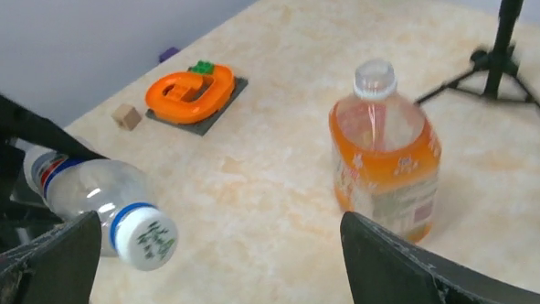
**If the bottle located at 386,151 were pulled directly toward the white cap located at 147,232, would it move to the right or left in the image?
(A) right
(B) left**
(B) left

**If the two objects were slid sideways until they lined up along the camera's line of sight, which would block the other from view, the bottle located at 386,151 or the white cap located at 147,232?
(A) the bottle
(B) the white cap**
(B) the white cap

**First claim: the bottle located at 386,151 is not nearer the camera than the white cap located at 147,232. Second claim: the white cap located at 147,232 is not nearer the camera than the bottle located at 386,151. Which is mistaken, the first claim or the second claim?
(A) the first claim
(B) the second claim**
(B) the second claim

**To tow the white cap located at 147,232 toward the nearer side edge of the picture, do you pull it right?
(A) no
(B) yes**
(A) no

